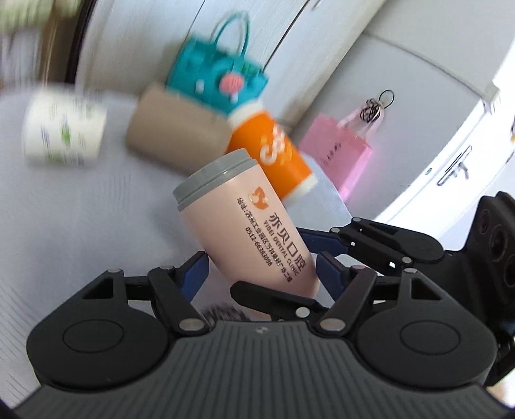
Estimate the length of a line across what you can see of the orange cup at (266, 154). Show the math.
Actual size ≈ 13.7 cm
Endpoints: (231, 113), (301, 195)
Size in pixels = √((301 - 231)² + (195 - 113)²) = 108 px
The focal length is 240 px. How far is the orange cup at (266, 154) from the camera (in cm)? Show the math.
Depth = focal length × actual size / size in pixels = 240 × 13.7 / 108 = 30.4 cm
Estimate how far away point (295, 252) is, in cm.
13.8
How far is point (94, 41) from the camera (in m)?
0.51
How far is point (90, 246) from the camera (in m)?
0.15
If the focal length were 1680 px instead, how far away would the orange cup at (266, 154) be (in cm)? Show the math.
Depth = focal length × actual size / size in pixels = 1680 × 13.7 / 108 = 213.1 cm
